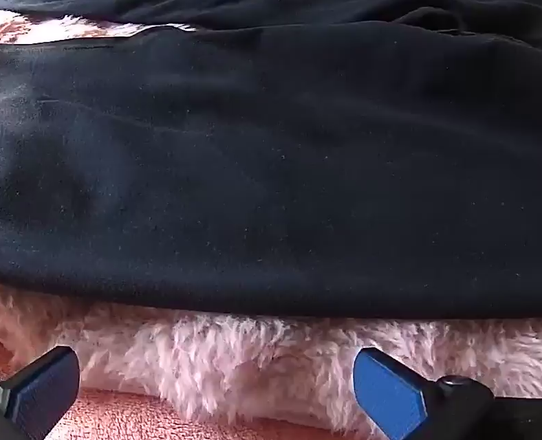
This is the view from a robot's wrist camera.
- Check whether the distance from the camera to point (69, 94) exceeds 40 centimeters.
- Nope.
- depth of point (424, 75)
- 29.6 centimeters.
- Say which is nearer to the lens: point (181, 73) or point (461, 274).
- Point (461, 274).
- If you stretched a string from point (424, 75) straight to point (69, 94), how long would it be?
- 21.1 centimeters.
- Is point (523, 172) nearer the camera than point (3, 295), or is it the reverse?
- Point (3, 295).
